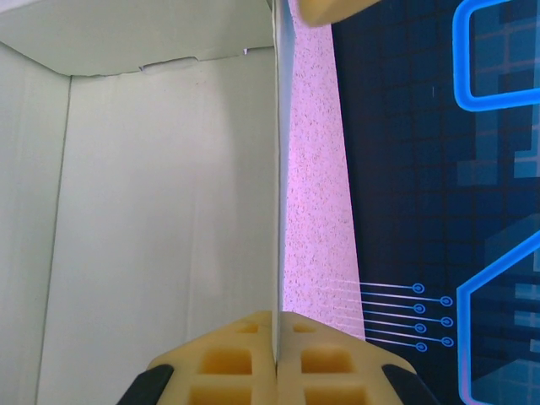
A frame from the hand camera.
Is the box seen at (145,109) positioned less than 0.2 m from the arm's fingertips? Yes.
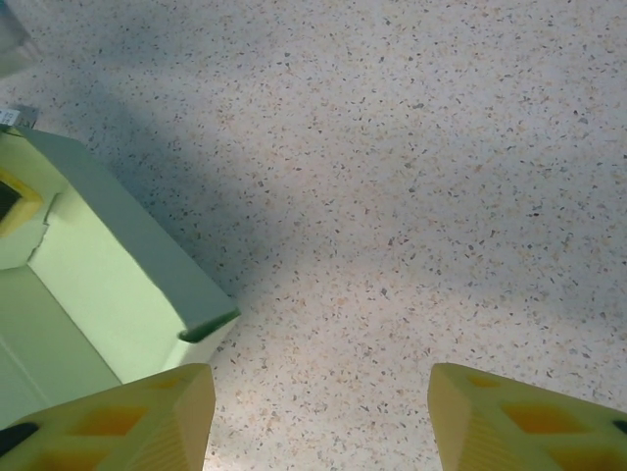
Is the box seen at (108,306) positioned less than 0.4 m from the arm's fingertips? Yes.
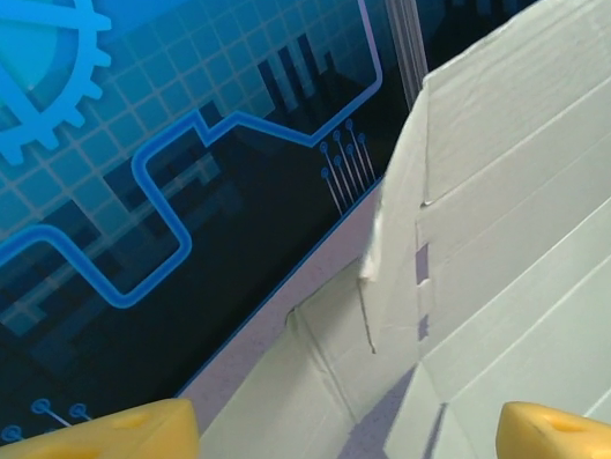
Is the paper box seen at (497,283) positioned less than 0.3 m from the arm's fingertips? Yes.
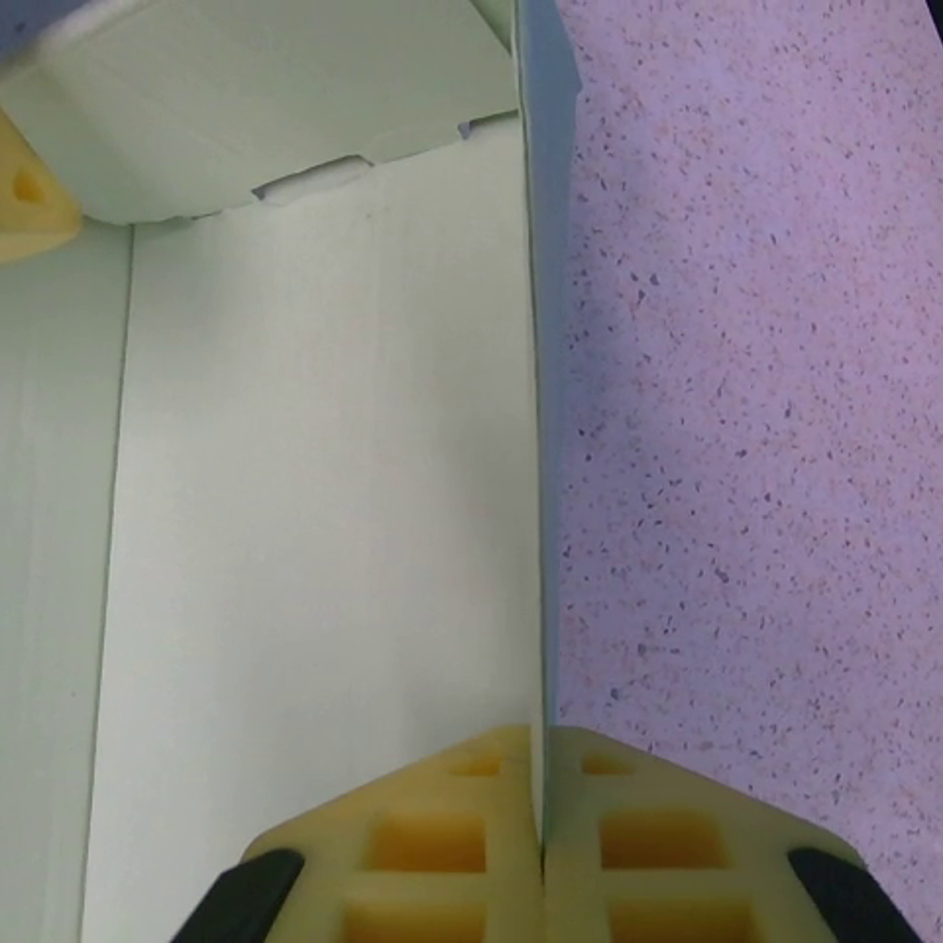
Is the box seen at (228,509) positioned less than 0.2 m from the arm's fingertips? Yes.
